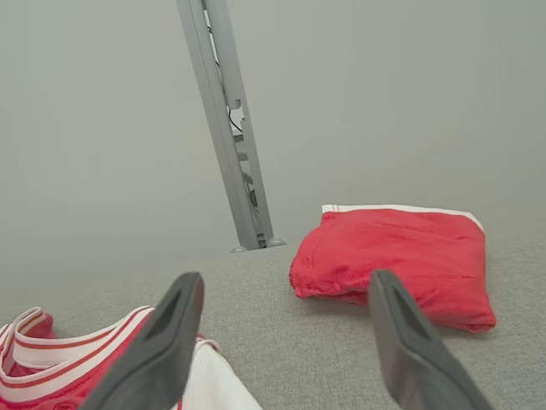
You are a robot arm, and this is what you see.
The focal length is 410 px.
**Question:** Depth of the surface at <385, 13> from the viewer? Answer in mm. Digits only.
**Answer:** 655

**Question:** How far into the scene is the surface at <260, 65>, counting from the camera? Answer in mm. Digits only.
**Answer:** 692

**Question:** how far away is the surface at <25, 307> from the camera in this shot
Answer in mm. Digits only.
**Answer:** 439

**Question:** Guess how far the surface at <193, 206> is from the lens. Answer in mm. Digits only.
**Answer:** 767

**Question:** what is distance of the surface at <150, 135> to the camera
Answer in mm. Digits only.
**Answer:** 723

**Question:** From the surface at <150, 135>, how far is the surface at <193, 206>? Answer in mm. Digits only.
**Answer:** 143

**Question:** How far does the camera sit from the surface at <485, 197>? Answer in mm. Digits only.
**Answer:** 753

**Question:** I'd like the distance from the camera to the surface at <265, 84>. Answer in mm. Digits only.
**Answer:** 702

